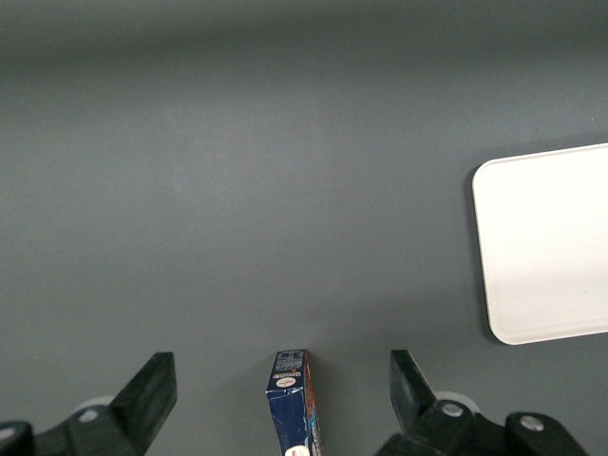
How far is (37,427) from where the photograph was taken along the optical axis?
0.468m

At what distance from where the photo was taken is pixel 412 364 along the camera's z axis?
0.132 meters

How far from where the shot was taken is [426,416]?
0.330ft

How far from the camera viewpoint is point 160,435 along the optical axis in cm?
46.4

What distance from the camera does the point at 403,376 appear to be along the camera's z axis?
12.4cm

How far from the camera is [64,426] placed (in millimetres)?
102

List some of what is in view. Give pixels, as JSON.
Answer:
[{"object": "cookie box", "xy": [293, 399]}]

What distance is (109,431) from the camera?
0.095 meters
